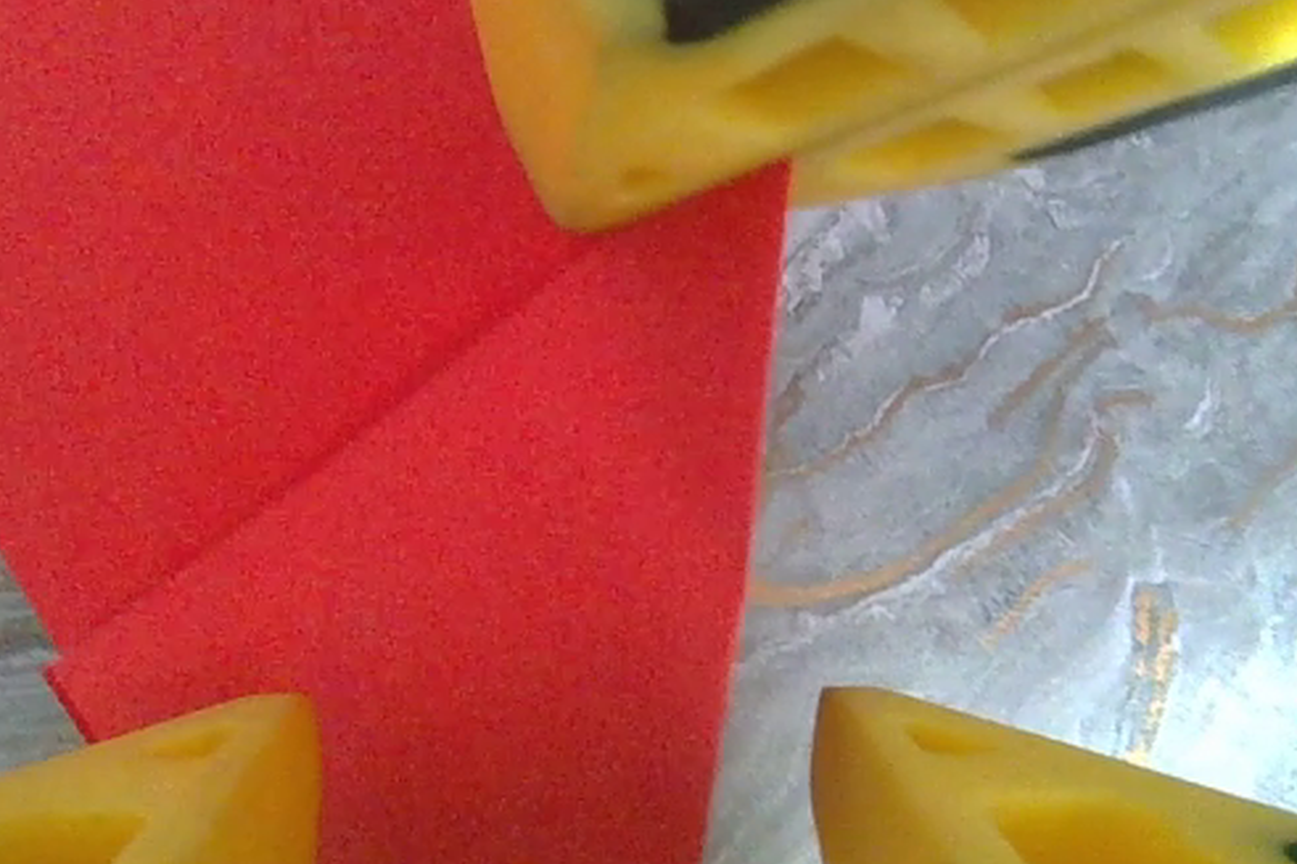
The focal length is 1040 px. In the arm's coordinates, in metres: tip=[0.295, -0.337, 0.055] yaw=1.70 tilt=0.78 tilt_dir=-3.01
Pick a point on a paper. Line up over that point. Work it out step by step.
Paper: pixel (220, 204)
Spot straight below the gripper: (562, 743)
Error right in the image ≈ -0.046 m
Error up in the image ≈ 0.067 m
Image right, in the arm's axes = (cos(yaw), sin(yaw)) = (cos(1.70), sin(1.70)) = (-0.129, 0.992)
Image up, in the arm's axes = (-sin(yaw), cos(yaw)) = (-0.992, -0.129)
Move = error right × image right + error up × image up = -0.046 × (-0.129, 0.992) + 0.067 × (-0.992, -0.129) = (-0.061, -0.054) m
Target = tip + move = (0.295, -0.337) + (-0.061, -0.054) = (0.234, -0.391) m
Length of the move = √((-0.061)² + (-0.054)²) = 0.081 m
Lined up before the move (within 0.02 m)? 0.081 ≥ 0.02, so no
